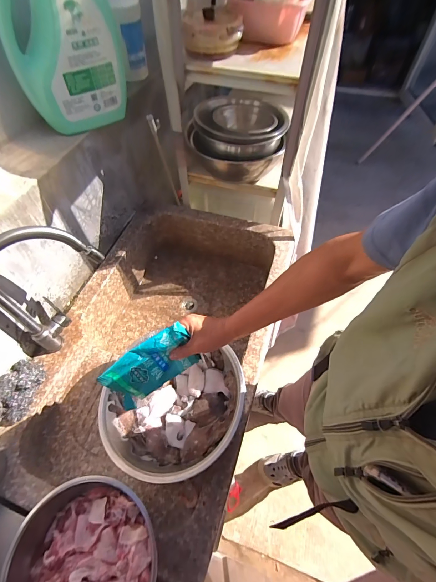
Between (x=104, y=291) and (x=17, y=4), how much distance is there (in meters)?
0.60

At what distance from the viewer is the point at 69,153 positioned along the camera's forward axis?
63.4cm

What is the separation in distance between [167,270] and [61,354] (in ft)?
1.56

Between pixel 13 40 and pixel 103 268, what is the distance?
1.686 ft

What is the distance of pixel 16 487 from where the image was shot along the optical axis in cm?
56.0

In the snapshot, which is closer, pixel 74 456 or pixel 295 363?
pixel 74 456

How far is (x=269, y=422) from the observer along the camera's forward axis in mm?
1256

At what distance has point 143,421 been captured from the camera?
0.61 metres

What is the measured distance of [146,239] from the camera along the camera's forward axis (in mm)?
969

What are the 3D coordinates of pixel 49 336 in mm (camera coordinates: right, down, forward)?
(-403, 109, 673)

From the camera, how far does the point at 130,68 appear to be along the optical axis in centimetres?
78.3

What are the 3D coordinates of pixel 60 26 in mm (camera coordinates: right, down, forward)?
(-293, -493, 523)

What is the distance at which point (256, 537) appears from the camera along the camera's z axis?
106.5cm

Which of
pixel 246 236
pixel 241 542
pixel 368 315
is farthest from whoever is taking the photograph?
pixel 241 542

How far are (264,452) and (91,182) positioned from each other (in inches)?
47.41

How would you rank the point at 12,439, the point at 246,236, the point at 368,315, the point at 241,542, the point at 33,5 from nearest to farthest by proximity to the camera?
1. the point at 368,315
2. the point at 33,5
3. the point at 12,439
4. the point at 246,236
5. the point at 241,542

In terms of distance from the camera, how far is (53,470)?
0.62 metres

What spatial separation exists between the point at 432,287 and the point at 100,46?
74.2cm

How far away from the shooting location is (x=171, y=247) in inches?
43.04

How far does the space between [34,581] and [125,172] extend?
94.0 cm

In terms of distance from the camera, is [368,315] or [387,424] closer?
[387,424]

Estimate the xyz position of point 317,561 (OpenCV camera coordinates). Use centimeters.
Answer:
(35.7, 97.2, 101.1)

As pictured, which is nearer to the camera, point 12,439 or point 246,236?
point 12,439
